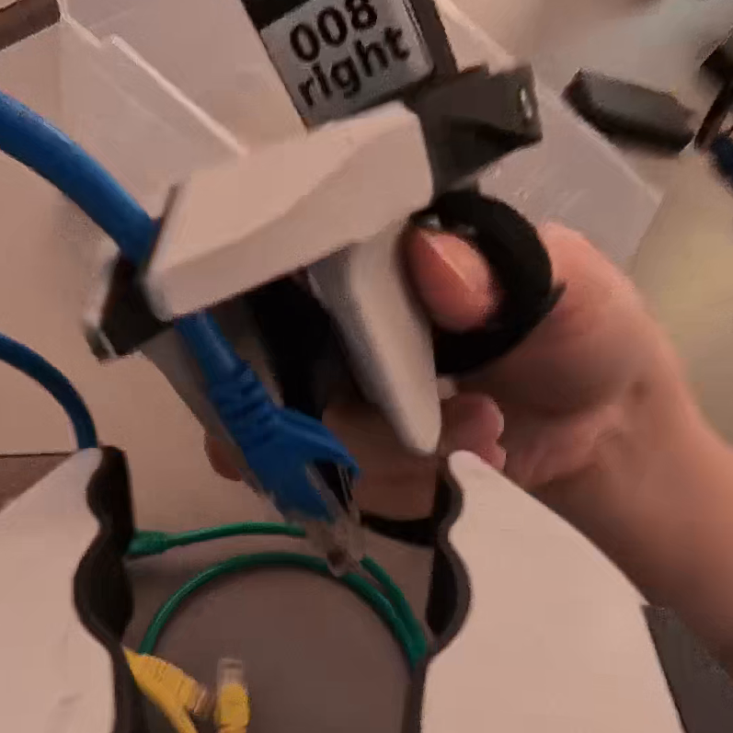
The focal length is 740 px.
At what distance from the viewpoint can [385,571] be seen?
0.368m

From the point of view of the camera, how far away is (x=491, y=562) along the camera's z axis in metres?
0.097

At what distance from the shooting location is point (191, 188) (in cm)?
10.6

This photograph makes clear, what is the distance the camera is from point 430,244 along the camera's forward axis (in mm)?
139

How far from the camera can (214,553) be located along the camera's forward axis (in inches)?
13.29
